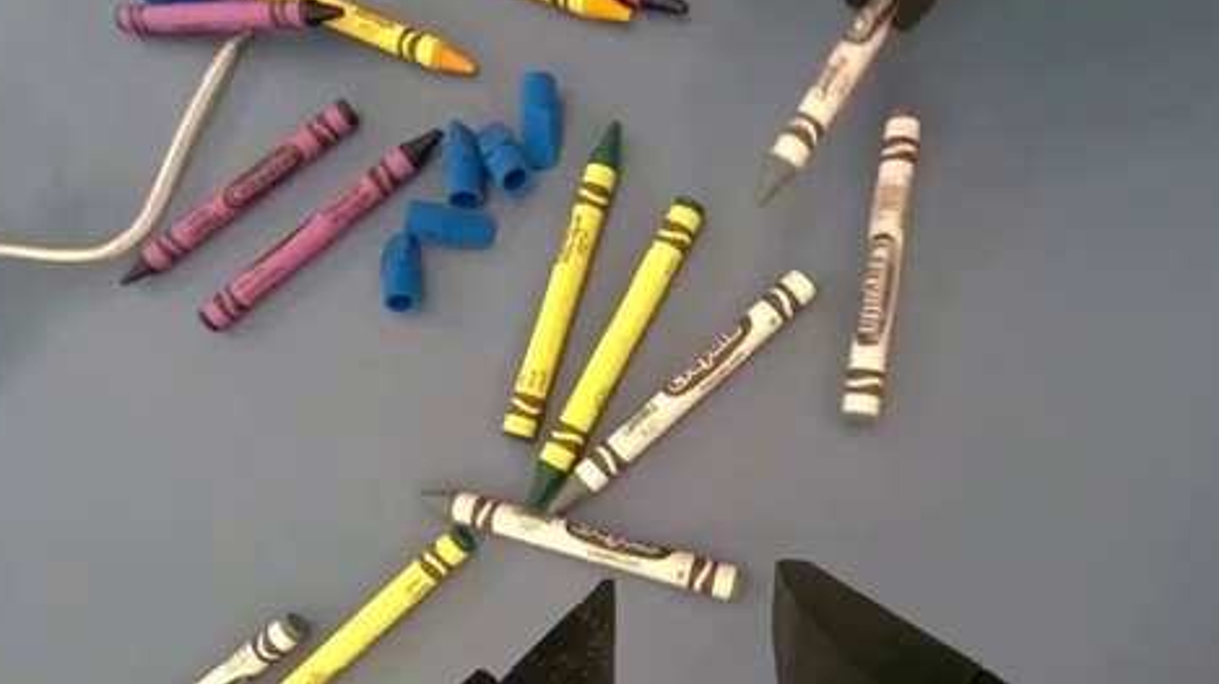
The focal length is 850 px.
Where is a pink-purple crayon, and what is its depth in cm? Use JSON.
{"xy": [232, 16], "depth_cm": 25.8}
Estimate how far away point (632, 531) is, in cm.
22.3
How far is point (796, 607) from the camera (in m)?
0.092
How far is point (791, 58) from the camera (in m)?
0.230
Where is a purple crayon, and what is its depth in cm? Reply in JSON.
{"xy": [393, 172], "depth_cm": 24.5}
